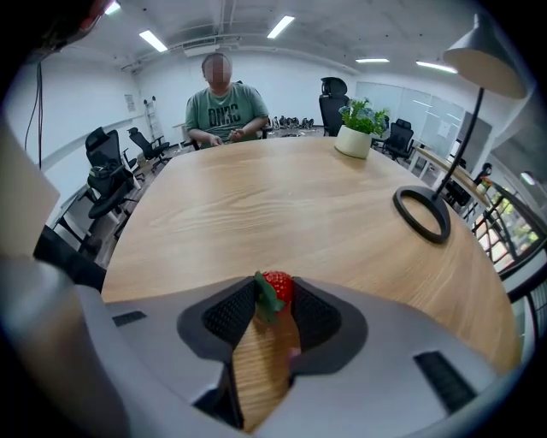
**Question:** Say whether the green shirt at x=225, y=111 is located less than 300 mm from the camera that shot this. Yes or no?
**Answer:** No.

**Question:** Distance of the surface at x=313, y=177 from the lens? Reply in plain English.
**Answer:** 249 mm.

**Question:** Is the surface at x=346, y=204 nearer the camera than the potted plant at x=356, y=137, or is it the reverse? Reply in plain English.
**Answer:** That's the surface at x=346, y=204.

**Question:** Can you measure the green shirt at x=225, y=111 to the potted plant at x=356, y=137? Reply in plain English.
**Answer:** Best guess: 864 mm.

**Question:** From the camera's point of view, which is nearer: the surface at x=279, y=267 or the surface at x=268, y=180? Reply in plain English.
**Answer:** the surface at x=279, y=267

